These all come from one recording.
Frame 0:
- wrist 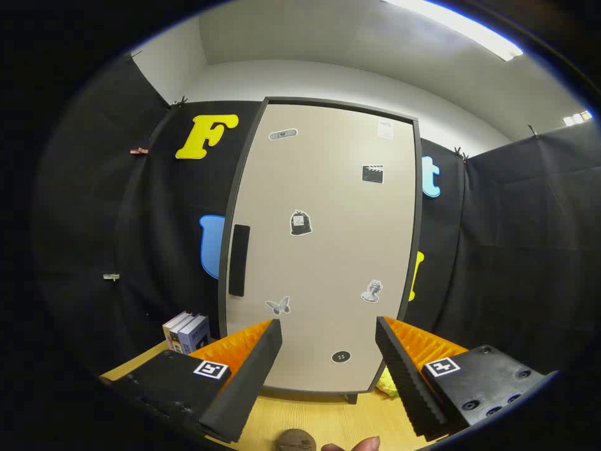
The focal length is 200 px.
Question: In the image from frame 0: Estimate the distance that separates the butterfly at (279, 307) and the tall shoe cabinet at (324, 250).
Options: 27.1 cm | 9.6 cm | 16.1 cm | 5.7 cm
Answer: 16.1 cm

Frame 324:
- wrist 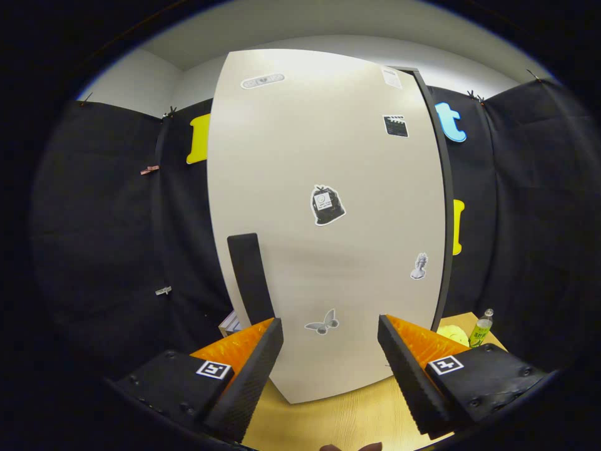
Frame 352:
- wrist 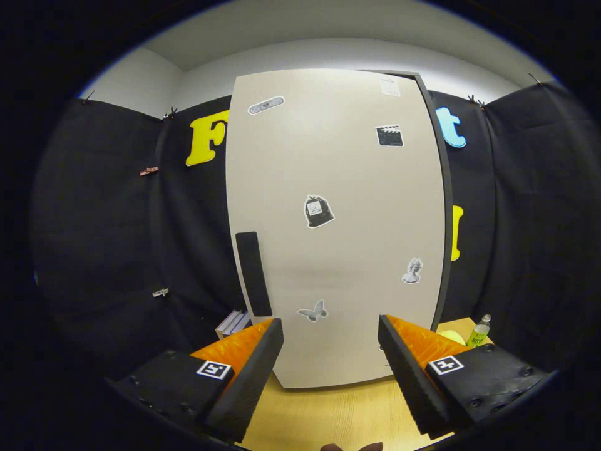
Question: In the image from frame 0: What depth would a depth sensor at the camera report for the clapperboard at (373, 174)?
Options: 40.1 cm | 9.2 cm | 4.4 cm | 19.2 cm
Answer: 40.1 cm

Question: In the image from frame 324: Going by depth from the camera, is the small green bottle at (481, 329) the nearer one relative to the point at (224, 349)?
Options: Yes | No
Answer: No

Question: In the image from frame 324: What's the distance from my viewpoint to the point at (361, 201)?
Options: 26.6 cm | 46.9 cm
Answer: 26.6 cm

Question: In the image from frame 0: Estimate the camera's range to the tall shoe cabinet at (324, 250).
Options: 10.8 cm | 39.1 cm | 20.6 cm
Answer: 39.1 cm

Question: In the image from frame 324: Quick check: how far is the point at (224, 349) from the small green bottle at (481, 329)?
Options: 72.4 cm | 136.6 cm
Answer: 72.4 cm

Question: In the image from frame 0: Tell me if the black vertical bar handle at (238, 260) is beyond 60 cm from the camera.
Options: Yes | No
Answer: No

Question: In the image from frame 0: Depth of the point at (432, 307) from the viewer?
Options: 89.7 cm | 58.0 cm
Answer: 89.7 cm

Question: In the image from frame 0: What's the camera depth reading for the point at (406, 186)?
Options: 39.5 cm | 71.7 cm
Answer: 39.5 cm

